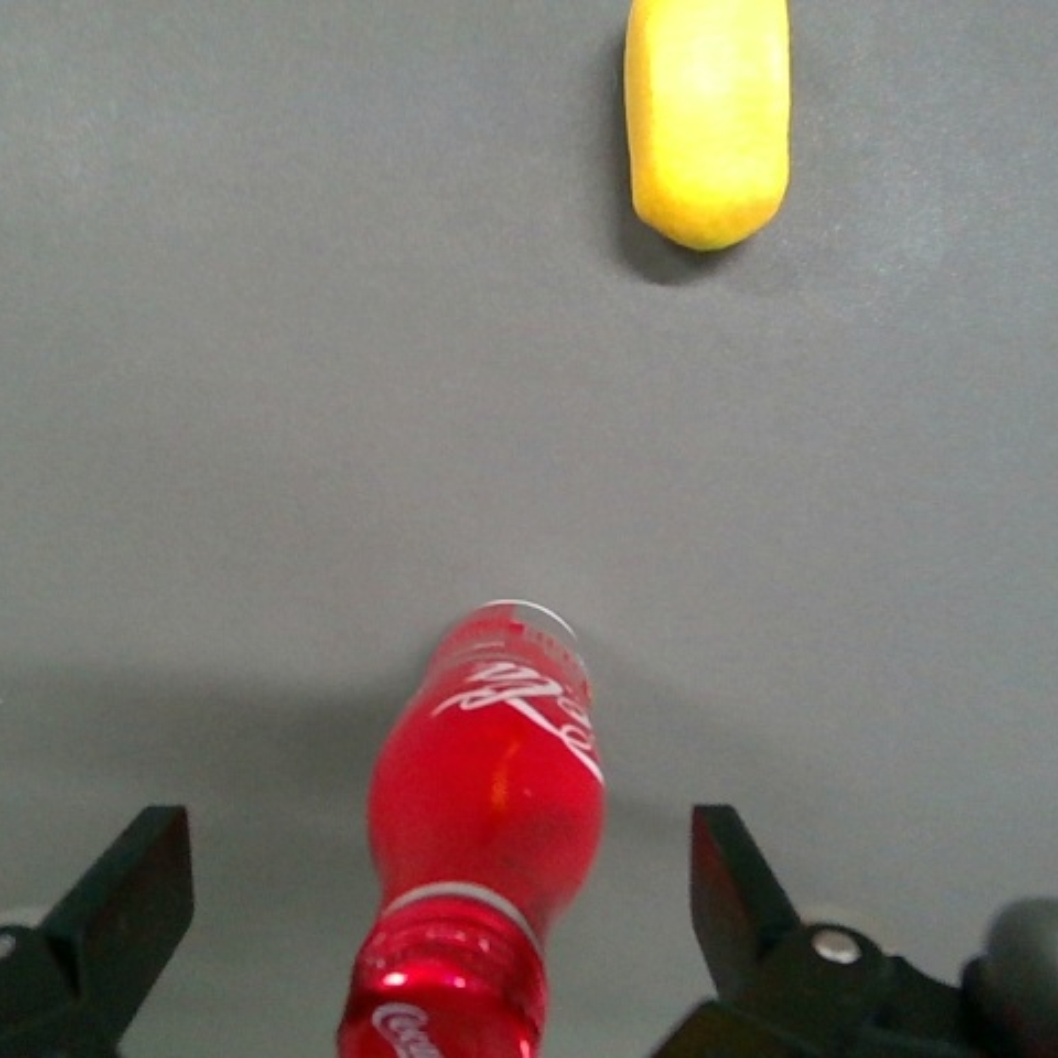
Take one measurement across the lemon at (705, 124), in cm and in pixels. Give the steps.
Physical size ≈ 4.5 cm
Edge pixels: (627, 124), (787, 124)
Size in the image = 787 − 627 = 160 px
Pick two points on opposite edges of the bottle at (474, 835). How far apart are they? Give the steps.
Physical size ≈ 4.2 cm
Edge pixels: (368, 821), (593, 851)
Size in the image = √((593 − 368)² + (851 − 821)²) = 227 px
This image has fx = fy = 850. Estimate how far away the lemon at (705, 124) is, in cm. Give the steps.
Distance = focal length × physical size ÷ size in the image = 850 × 4.5 ÷ 160 = 23.9 cm
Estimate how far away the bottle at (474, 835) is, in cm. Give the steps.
Distance = focal length × physical size ÷ size in the image = 850 × 4.2 ÷ 227 = 15.7 cm
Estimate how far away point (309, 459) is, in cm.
28.8
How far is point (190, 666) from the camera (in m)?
0.297
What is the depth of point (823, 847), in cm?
29.4
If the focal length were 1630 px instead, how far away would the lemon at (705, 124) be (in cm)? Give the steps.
Distance = focal length × physical size ÷ size in the image = 1630 × 4.5 ÷ 160 = 45.8 cm
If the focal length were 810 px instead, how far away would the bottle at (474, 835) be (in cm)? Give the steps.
Distance = focal length × physical size ÷ size in the image = 810 × 4.2 ÷ 227 = 15.0 cm
